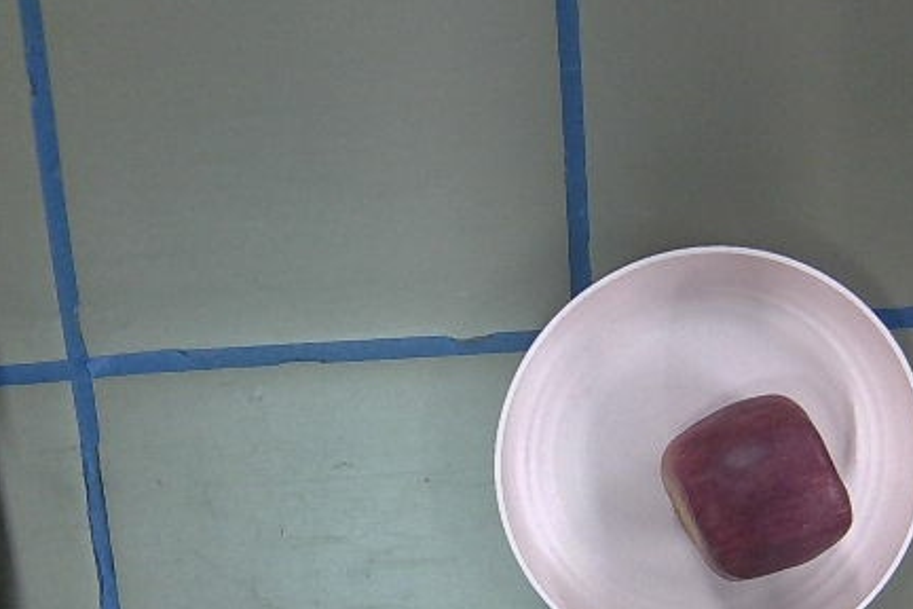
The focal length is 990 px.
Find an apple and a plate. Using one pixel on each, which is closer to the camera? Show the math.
Apple: at (755, 489), depth ~ 39.5 cm
Plate: at (690, 330), depth ~ 45.7 cm
Depths: 39.5 < 45.7
Closer to the camera: apple
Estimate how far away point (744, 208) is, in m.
0.453
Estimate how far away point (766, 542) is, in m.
0.399
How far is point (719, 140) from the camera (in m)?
0.448
